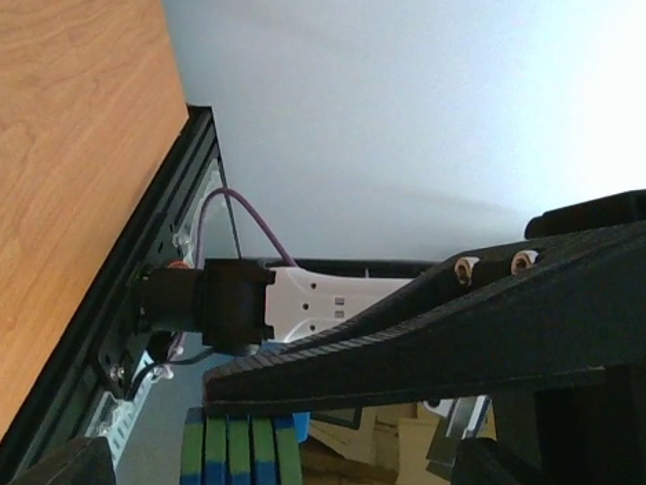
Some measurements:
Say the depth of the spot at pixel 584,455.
11.2 centimetres
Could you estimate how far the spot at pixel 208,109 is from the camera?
73.4 centimetres
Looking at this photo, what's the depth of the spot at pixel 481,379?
8.4 centimetres
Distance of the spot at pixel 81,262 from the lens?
42.5 centimetres
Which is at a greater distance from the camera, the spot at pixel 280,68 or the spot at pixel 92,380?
the spot at pixel 280,68
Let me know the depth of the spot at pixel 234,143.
77.3 centimetres
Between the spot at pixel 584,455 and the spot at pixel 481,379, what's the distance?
4.7 centimetres
